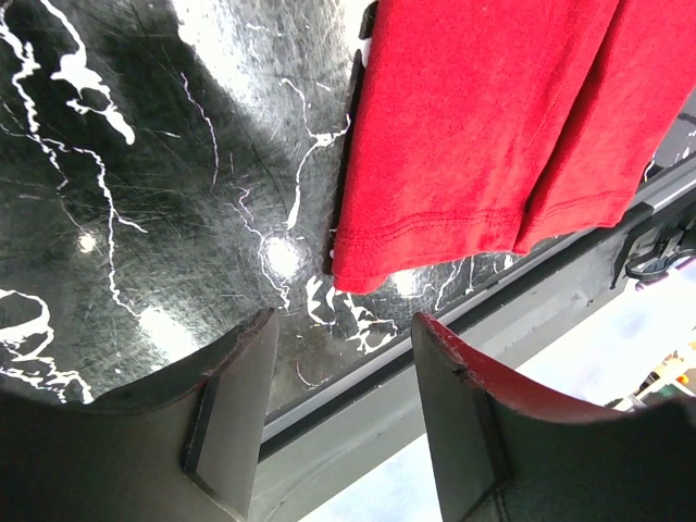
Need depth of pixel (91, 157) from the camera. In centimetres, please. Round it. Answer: 12 cm
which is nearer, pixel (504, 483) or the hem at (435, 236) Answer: Pixel (504, 483)
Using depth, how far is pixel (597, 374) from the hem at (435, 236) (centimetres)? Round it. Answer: 54 cm
